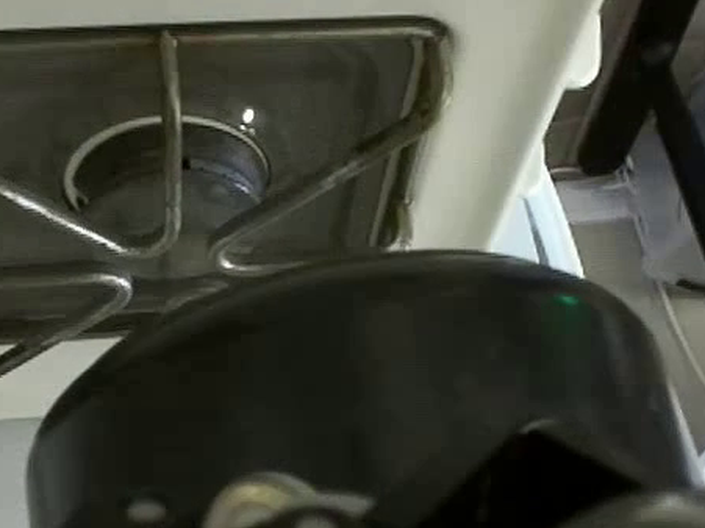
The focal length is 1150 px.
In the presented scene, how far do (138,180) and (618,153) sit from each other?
1652mm

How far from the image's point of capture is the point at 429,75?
45.2 cm

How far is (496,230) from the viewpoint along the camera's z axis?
552mm

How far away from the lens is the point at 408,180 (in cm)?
50.6

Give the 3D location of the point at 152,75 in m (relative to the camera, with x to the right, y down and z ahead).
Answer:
(-0.075, -0.070, 0.431)

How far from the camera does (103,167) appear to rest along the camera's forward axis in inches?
18.78

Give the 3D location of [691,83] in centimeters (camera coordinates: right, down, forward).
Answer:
(55.1, -29.2, 193.2)

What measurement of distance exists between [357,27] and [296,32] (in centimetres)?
2.2

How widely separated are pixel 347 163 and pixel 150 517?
1.083 feet

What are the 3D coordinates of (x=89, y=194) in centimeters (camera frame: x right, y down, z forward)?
(-11.2, -2.9, 48.8)

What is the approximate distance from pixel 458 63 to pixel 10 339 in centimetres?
25.7

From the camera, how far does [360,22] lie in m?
0.424

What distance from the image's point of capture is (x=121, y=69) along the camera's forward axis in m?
0.424

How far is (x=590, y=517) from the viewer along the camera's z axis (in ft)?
0.401

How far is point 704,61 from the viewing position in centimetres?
192.7

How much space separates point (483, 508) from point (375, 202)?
38.8cm

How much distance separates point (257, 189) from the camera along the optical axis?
1.637 ft
